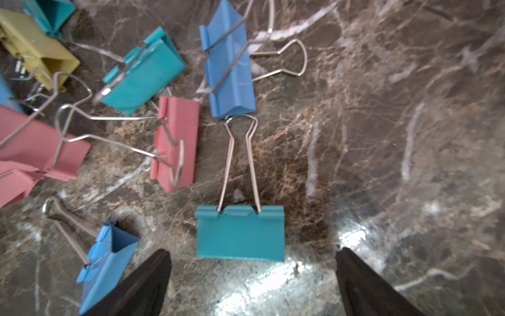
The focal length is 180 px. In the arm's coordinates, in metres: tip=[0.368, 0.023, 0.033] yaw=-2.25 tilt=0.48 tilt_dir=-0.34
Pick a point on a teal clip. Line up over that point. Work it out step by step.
Teal clip: pixel (241, 232)
Where the gripper would land: (252, 256)
Error right in the image ≈ -0.007 m
Error up in the image ≈ 0.011 m
Image right, in the arm's axes = (cos(yaw), sin(yaw)) = (cos(-2.25), sin(-2.25)) = (-0.628, -0.778)
Image up, in the arm's axes = (-sin(yaw), cos(yaw)) = (0.778, -0.628)
Move = error right * image right + error up * image up = -0.007 * (-0.628, -0.778) + 0.011 * (0.778, -0.628) = (0.013, -0.001) m
Target = tip + move = (0.368, 0.023) + (0.013, -0.001) = (0.381, 0.022) m
Distance to move = sqrt(0.013^2 + (-0.001)^2) = 0.013 m
Lined up already (within 0.02 m)? 0.013 < 0.02, so yes
